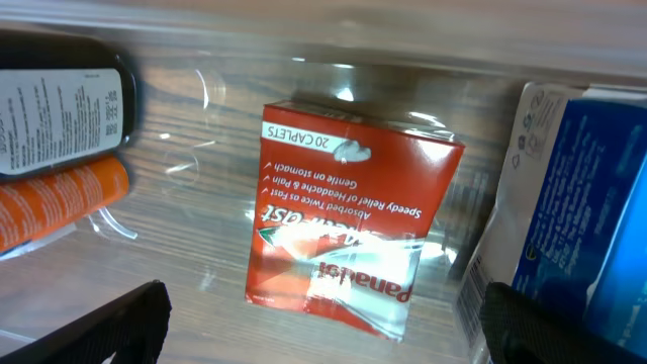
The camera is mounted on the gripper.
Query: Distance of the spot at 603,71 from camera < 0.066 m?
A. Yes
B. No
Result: B
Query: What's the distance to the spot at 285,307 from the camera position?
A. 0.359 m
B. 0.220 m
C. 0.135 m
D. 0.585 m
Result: C
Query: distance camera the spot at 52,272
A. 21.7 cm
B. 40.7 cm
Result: A
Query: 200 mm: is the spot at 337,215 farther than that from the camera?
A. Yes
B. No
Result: B
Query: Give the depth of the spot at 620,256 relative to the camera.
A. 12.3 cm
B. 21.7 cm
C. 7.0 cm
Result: C
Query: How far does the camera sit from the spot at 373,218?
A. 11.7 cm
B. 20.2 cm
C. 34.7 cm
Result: A
